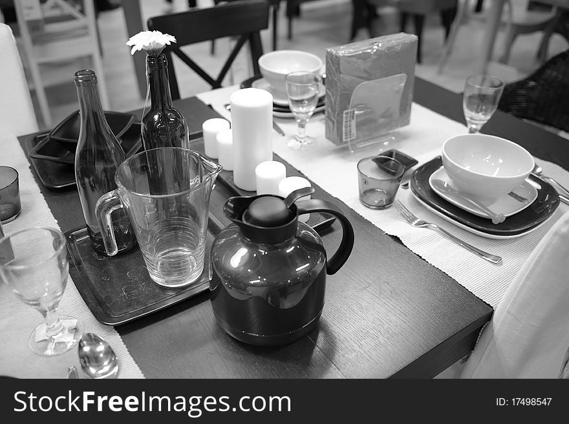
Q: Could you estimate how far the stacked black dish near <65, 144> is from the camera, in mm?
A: 1468
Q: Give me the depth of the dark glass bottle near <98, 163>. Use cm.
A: 121.0
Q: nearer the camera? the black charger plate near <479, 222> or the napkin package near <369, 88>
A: black charger plate
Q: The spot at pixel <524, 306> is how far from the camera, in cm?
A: 110.9
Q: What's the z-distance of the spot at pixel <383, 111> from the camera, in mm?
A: 1561
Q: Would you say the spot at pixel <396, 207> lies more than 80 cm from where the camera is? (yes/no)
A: yes
